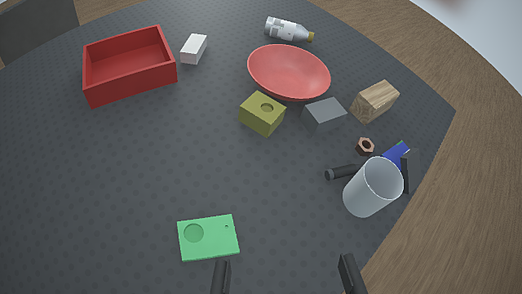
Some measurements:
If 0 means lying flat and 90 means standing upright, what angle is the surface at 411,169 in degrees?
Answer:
43°
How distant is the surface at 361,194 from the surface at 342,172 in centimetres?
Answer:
6.9 cm
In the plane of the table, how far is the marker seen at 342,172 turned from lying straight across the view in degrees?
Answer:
17°
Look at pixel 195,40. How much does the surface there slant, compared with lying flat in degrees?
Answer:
0°
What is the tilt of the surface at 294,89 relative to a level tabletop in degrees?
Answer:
0°
